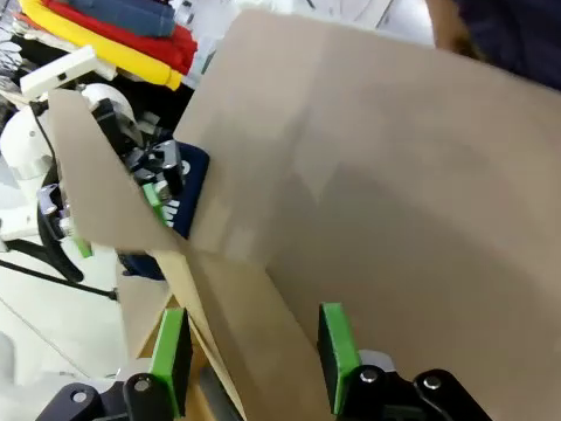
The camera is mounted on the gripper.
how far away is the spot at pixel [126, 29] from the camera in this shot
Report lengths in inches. 58.9
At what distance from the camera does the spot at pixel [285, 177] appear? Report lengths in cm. 46.0
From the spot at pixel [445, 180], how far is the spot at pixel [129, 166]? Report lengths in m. 0.268
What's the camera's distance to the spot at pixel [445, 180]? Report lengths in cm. 29.6
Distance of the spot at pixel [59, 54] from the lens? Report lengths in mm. 1452
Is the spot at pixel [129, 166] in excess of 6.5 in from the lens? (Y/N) Y.
